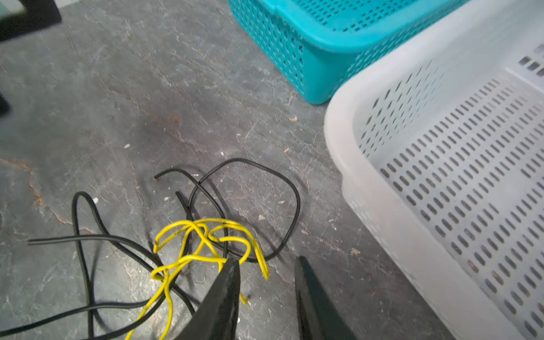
[INFO] distant one of the spot at (443, 301), the spot at (467, 252): The spot at (467, 252).
[INFO] the spot at (467, 252)–the spot at (66, 280) distance: 344mm.
[INFO] the spot at (448, 30)–the spot at (132, 186) distance: 283mm.
